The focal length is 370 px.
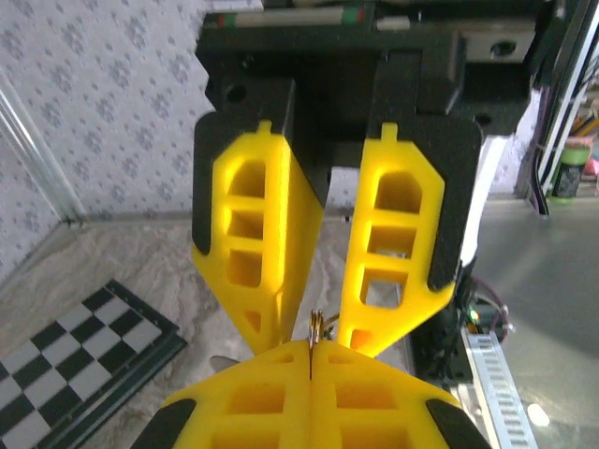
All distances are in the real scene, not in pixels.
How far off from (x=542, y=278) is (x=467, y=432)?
0.636 metres

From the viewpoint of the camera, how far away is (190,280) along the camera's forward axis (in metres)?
0.649

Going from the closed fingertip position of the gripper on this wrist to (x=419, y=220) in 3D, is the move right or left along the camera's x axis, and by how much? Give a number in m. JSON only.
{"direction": "right", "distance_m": 0.025}

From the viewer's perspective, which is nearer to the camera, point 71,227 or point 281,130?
point 281,130

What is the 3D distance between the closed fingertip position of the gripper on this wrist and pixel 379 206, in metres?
0.044

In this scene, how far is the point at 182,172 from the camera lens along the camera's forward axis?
2.619 ft

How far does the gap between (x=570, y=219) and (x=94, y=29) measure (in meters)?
0.920

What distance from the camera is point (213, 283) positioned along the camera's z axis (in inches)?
3.94

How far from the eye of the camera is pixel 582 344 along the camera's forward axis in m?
0.486

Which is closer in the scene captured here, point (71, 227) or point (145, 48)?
point (145, 48)

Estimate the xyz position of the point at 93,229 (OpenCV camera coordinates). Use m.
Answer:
(-0.461, 0.010, 0.796)

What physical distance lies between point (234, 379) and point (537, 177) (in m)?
0.779

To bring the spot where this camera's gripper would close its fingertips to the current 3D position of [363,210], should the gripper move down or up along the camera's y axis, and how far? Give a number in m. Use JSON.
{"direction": "up", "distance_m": 0.038}

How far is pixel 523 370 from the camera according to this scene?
467 millimetres

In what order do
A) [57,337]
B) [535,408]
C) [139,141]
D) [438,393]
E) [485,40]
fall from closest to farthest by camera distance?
[438,393]
[485,40]
[535,408]
[57,337]
[139,141]

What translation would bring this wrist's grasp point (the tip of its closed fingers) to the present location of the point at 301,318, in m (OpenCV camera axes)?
(-0.005, 0.108, 0.471)

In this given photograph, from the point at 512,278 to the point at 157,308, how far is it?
58.0 cm

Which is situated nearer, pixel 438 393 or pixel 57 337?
pixel 438 393

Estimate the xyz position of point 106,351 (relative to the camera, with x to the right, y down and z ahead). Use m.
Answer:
(-0.272, 0.174, 0.501)

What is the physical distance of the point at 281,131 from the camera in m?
0.093

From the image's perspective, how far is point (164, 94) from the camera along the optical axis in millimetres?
690

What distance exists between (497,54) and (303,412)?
9.8cm

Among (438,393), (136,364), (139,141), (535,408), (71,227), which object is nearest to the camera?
(438,393)

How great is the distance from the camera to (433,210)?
0.275ft

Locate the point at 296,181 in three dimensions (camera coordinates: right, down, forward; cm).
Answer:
(-0.2, -1.2, 10.3)

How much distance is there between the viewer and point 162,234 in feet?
2.493

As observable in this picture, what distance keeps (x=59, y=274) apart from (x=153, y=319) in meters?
0.295
